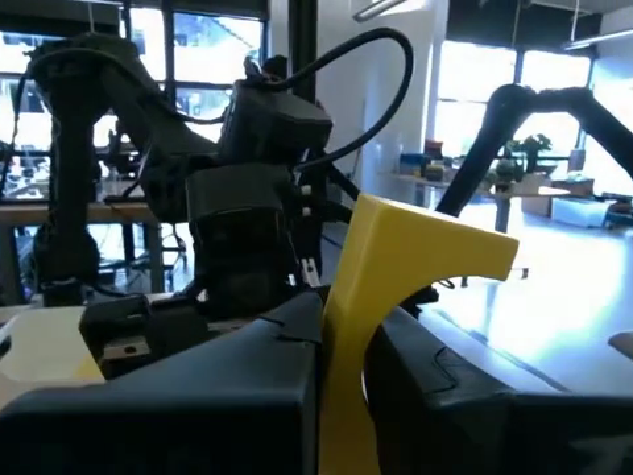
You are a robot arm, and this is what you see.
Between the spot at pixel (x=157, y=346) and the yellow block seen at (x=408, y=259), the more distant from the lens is the spot at pixel (x=157, y=346).
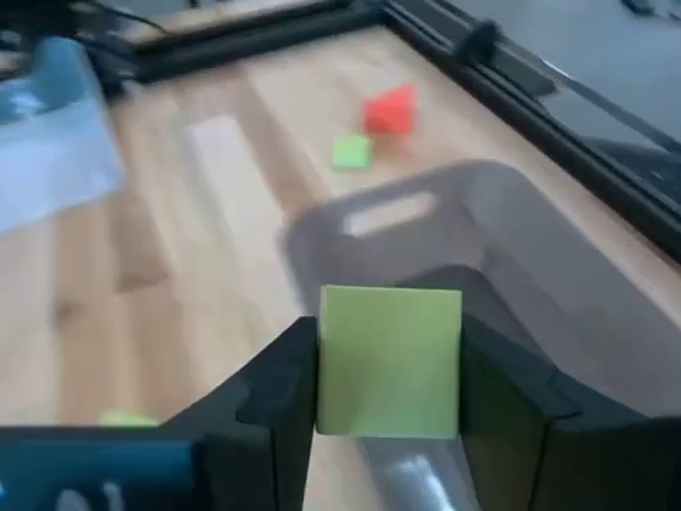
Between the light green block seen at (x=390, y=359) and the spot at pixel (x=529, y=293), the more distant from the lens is the spot at pixel (x=529, y=293).
